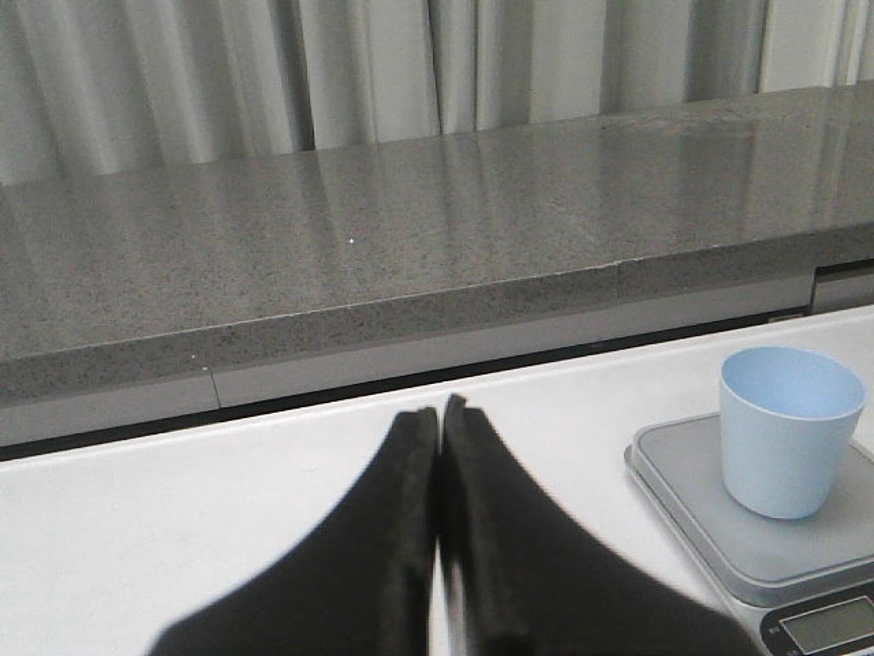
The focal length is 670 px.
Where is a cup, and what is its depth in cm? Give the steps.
Position in the image: (790, 402)
Edge pixels: (792, 349), (792, 518)
Apparent size = 518 - 349 = 169 px
True size ≈ 10.1 cm
Depth = focal length · true size / apparent size = 670 · 10.1 / 169 = 40.0 cm
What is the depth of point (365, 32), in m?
1.08
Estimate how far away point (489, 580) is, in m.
0.07
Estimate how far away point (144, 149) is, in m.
1.09
